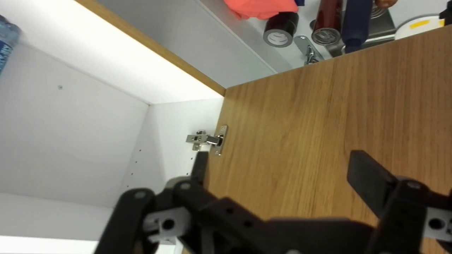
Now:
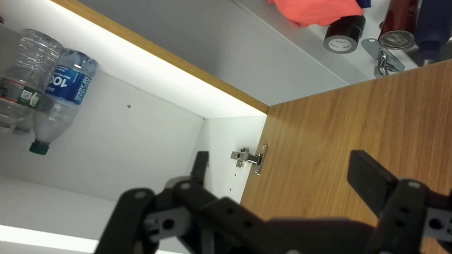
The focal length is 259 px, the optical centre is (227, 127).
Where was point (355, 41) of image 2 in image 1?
[291, 35]
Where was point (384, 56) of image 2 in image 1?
[312, 53]
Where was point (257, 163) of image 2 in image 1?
[217, 144]
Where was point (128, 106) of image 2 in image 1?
[60, 86]
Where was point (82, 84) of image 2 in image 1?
[1, 55]
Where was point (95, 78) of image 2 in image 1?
[16, 49]
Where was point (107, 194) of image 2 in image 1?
[32, 192]
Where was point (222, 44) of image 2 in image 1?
[166, 27]
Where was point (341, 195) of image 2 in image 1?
[312, 162]
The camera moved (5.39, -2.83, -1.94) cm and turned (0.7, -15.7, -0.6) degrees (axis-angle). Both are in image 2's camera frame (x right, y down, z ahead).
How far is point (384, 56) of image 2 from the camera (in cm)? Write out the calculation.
Match in image 1: (312, 53)
Lens distortion: small
Corrected for the turn = (312, 53) rotated by (-0.7, 15.7, 0.6) degrees = (401, 47)
Disparity in x = 401 - 384 = 17 px
Pixels from centre = 401 - 227 = 174 px
Depth = (focal length × move right - pixels from centre × move ahead) / disparity = (259 × 5.39 - 174 × (-1.94)) / 17 = (1396.01 - (-337.56)) / 17 = 1733.57 / 17 = 102.0 cm
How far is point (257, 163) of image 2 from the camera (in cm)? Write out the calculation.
Match in image 1: (217, 144)
Lens distortion: small
Corrected for the turn = (217, 144) rotated by (-0.7, 15.7, 0.6) degrees = (289, 148)
Disparity in x = 289 - 257 = 32 px
Pixels from centre = 289 - 227 = 62 px
Depth = (focal length × move right - pixels from centre × move ahead) / disparity = (259 × 5.39 - 62 × (-1.94)) / 32 = (1396.01 - (-120.28)) / 32 = 1516.29 / 32 = 47.4 cm
